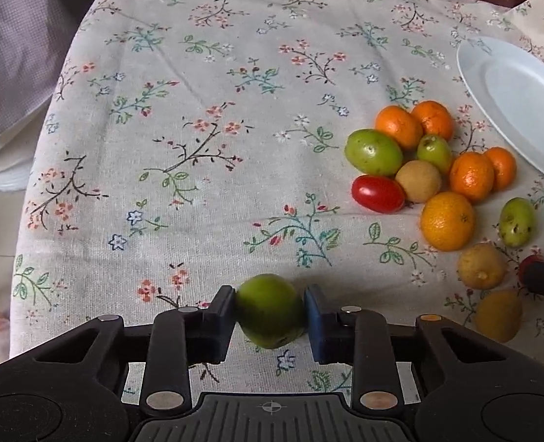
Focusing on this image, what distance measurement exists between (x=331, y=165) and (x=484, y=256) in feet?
0.35

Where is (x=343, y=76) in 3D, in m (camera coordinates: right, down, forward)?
(0.055, -0.112, 0.263)

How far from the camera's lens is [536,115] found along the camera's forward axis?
276 mm

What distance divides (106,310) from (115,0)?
296 mm

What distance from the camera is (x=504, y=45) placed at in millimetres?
315

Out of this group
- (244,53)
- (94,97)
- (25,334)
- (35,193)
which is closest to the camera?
(25,334)

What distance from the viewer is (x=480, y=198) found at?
8.14 inches

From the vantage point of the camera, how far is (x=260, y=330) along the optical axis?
0.443ft

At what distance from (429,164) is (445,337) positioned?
143 mm

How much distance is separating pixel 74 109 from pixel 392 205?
0.22 m

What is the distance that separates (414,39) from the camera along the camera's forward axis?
12.13 inches

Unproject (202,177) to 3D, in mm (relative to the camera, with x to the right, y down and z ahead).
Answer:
(-40, -25, 207)

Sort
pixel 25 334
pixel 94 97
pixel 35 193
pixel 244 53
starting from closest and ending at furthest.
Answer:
pixel 25 334, pixel 35 193, pixel 94 97, pixel 244 53

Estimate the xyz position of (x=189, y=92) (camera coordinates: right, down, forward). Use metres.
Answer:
(-0.058, -0.090, 0.240)

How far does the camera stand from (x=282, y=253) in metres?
0.19

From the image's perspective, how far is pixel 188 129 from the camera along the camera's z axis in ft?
0.73

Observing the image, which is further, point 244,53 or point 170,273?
point 244,53

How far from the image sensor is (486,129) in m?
0.26

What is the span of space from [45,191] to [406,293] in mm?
214

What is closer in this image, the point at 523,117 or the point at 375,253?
the point at 375,253

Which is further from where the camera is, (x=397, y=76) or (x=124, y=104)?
(x=397, y=76)

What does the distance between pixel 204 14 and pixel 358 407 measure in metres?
0.33

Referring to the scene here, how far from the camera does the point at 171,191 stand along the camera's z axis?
19.9 centimetres
